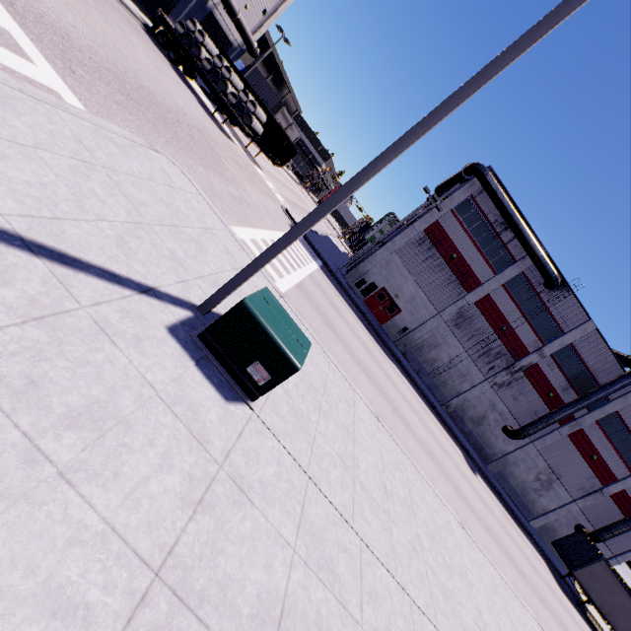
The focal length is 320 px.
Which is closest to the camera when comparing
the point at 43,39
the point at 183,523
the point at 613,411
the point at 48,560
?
the point at 48,560

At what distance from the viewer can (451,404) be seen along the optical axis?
30.9 m

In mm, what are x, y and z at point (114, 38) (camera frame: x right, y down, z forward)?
(-8416, -11601, 13234)

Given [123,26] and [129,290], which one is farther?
[123,26]

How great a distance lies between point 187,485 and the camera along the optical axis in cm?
324

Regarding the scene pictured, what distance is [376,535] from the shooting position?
5.70 meters

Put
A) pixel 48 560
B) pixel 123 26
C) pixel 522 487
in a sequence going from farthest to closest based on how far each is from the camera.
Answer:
1. pixel 522 487
2. pixel 123 26
3. pixel 48 560

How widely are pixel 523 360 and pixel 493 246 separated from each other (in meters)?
10.8

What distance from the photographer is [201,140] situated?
15227 mm

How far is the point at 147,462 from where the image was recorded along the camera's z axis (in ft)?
9.95

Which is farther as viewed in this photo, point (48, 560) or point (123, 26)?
point (123, 26)

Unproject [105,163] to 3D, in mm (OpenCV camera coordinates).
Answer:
(-3857, -2804, 5809)

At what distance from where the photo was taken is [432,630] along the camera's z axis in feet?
17.6

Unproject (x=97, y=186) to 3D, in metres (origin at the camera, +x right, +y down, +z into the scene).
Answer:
(-3.54, -2.09, 5.11)

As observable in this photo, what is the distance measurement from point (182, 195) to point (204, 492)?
23.4 feet

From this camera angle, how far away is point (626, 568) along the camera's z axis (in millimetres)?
62000

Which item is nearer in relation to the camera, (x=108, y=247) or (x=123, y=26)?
(x=108, y=247)

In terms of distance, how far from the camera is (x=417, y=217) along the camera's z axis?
111 ft

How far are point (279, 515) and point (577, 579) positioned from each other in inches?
1398

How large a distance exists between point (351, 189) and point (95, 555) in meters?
4.77

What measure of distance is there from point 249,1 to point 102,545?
40958mm

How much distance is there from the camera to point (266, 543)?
11.9 feet

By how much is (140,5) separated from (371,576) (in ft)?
117
